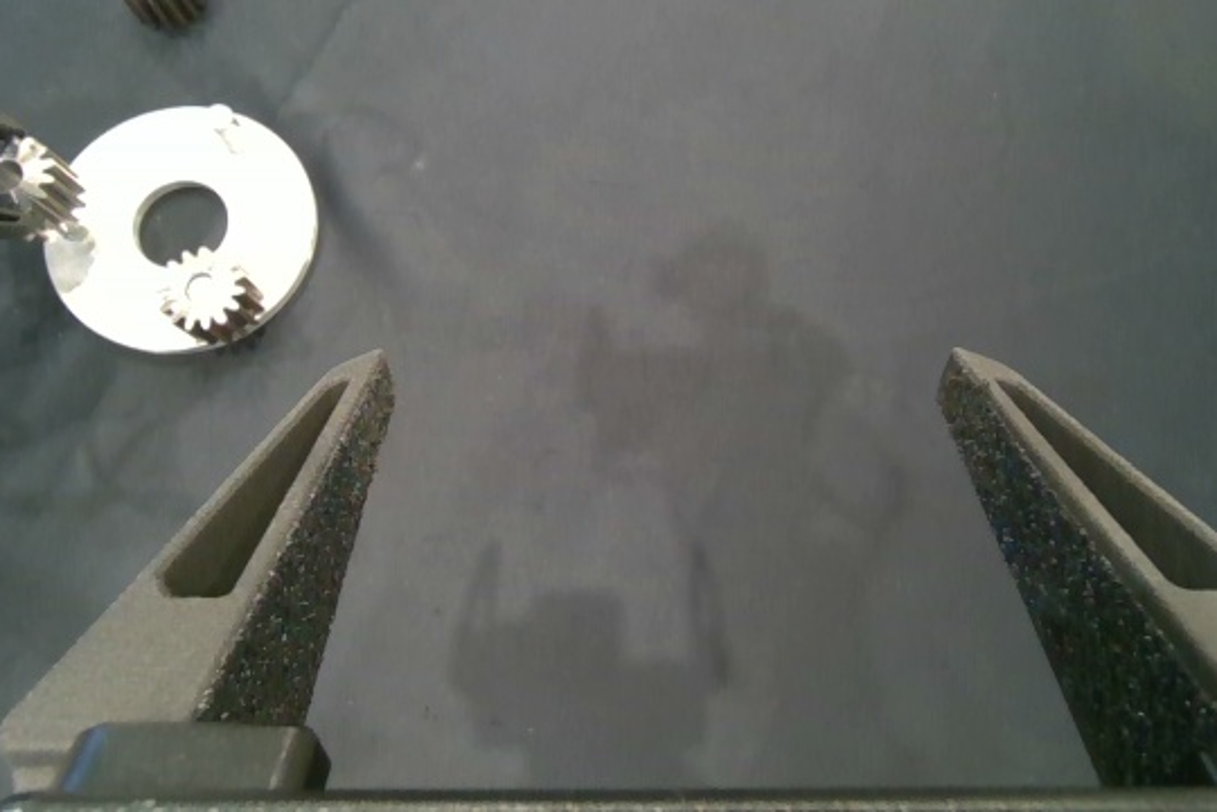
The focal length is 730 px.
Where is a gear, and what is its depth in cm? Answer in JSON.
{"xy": [210, 296], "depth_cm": 35.6}
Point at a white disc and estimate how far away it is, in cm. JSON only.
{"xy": [179, 147], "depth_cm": 38.5}
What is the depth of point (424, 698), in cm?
34.3
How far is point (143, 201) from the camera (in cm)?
38.0
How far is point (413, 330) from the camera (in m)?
0.38
